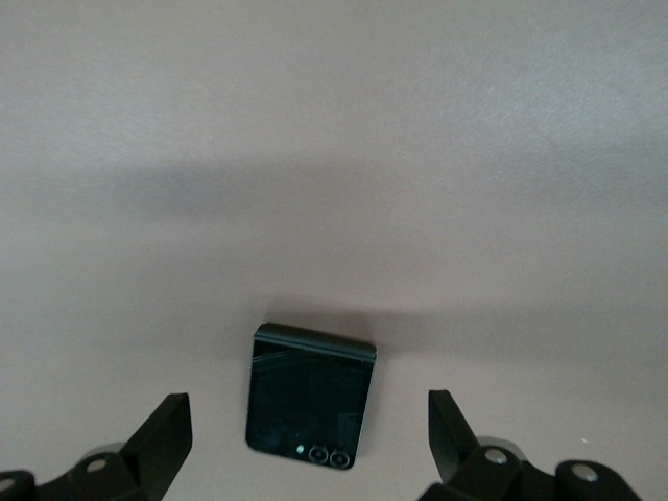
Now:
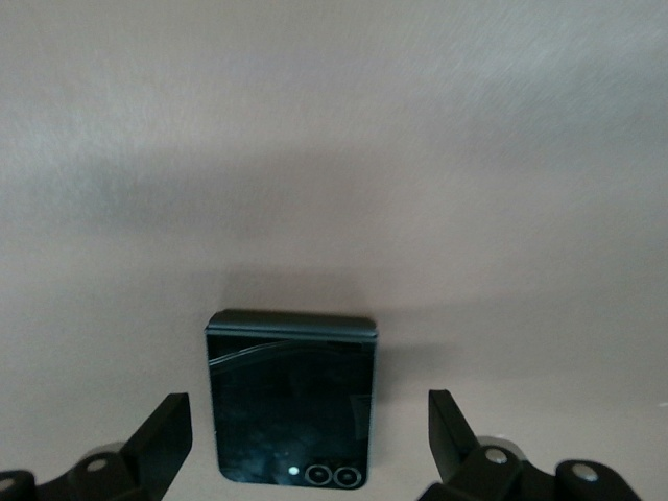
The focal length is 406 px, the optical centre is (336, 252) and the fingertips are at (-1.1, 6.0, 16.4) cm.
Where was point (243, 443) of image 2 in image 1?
[267, 422]
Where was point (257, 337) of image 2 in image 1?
[290, 347]
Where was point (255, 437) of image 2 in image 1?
[276, 420]
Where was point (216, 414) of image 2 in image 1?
[251, 398]
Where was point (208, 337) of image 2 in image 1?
[255, 341]
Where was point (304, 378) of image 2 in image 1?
[319, 381]
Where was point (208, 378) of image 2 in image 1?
[250, 371]
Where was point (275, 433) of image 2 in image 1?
[291, 419]
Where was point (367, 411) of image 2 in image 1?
[361, 412]
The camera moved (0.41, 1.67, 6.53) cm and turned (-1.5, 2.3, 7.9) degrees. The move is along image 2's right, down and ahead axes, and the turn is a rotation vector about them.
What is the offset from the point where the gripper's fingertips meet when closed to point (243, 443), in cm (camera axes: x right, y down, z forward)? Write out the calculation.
Same point in image 1: (267, 422)
Lens distortion: small
With the camera's turn undone = (267, 422) rotated by (1.5, -2.3, -7.9) degrees = (274, 420)
Shift in x = 274 - 243 = 31 px
Pixels from centre = 274 - 336 = -62 px
Depth = (focal length * move right - pixels from centre * move ahead) / shift = (406 * 0.41 - (-62) * 6.53) / 31 = (166.46 - (-404.86)) / 31 = 571.32 / 31 = 18.4 cm
Right of the camera = (x - centre x) * depth / focal length = (243 - 336) * 18.4 / 406 = -4.2 cm
Down from the camera = (y - centre y) * depth / focal length = (443 - 252) * 18.4 / 406 = 8.7 cm
Offset = (right, down, depth) - fingertips = (-4.2, 8.7, 18.4) - (-1.1, 6.0, 16.4) = (-3.1, 2.7, 2.0) cm
Would closing now pinch that exact spot? no
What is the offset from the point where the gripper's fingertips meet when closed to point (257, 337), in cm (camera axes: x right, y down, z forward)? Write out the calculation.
Same point in image 1: (290, 347)
Lens distortion: small
With the camera's turn undone = (290, 347) rotated by (1.5, -2.3, -7.9) degrees = (287, 343)
Shift in x = 287 - 257 = 30 px
Pixels from centre = 287 - 336 = -49 px
Depth = (focal length * move right - pixels from centre * move ahead) / shift = (406 * 0.41 - (-49) * 6.53) / 30 = (166.46 - (-319.97)) / 30 = 486.43 / 30 = 16.2 cm
Right of the camera = (x - centre x) * depth / focal length = (257 - 336) * 16.2 / 406 = -3.2 cm
Down from the camera = (y - centre y) * depth / focal length = (337 - 252) * 16.2 / 406 = 3.4 cm
Offset = (right, down, depth) - fingertips = (-3.2, 3.4, 16.2) - (-1.1, 6.0, 16.4) = (-2.1, -2.6, -0.2) cm
Would closing now pinch that exact spot? no
